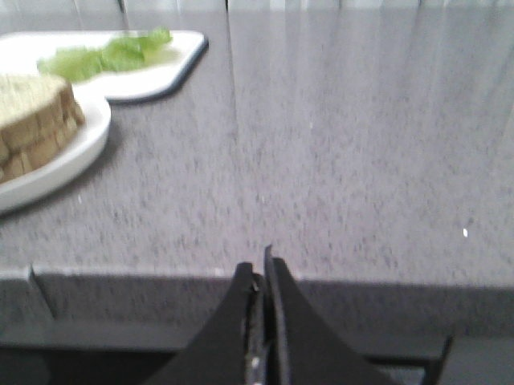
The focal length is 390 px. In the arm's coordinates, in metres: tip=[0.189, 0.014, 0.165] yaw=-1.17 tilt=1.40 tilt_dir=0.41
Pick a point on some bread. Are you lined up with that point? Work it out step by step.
Bread: pixel (28, 112)
Spot straight below the gripper: below the image
Gap right in the image ≈ -0.153 m
Gap up in the image ≈ 0.165 m
Image right, in the arm's axes = (cos(yaw), sin(yaw)) = (cos(-1.17), sin(-1.17)) = (0.390, -0.921)
Image up, in the arm's axes = (-sin(yaw), cos(yaw)) = (0.921, 0.390)
Move = gap right * image right + gap up * image up = -0.153 * (0.390, -0.921) + 0.165 * (0.921, 0.390) = (0.092, 0.205) m
Goal = tip + move = (0.189, 0.014) + (0.092, 0.205) = (0.281, 0.219) m
Length of the move = sqrt(0.092^2 + 0.205^2) = 0.225 m
Lined up (within 0.02 m)? 0.225 >= 0.02, so no
